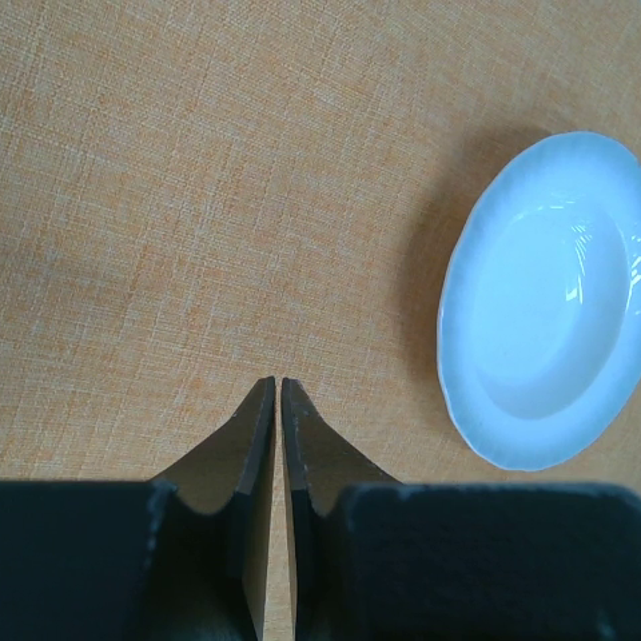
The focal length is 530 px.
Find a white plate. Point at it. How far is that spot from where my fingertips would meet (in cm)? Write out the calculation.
Where the fingertips would meet: pixel (275, 389), depth ≈ 14.9 cm
White plate: pixel (560, 277), depth ≈ 34.3 cm
Forward = object depth - fingertip depth = 34.3 - 14.9 = 19.4 cm
Right of the fingertips ≈ 18.5 cm
Down from the fingertips ≈ -5.1 cm
Straight-line distance = √(forward² + right² + down²) = √(19.4² + 18.5² + (-5.1)²) = 27.3 cm
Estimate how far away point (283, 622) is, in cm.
7.4
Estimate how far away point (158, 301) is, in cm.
22.8
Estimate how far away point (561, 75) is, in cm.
30.9
